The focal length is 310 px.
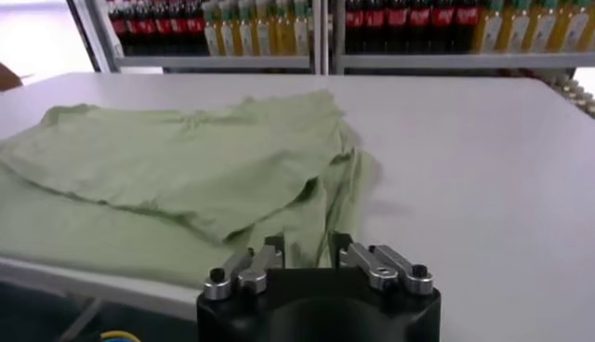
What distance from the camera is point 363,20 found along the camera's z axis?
1048mm

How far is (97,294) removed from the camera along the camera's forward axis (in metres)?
0.27

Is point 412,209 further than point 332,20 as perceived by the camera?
No

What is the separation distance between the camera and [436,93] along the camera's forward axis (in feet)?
1.90

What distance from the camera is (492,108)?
1.674 ft

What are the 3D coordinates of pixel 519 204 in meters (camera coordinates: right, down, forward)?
(0.226, 0.031, 0.317)

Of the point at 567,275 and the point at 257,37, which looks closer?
the point at 567,275

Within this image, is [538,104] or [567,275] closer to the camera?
[567,275]

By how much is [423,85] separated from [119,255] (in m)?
0.58

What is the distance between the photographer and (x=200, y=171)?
390 millimetres

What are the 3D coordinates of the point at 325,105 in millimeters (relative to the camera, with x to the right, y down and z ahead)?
(45, -124, 555)

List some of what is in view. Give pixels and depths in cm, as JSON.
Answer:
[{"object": "shirt", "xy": [187, 166], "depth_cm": 40.4}]

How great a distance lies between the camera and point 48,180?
39.4 centimetres

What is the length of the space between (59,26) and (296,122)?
2421 millimetres

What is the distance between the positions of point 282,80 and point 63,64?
2.35m

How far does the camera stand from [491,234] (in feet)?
0.94

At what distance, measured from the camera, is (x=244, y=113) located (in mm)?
531

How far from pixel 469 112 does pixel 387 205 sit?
0.29m
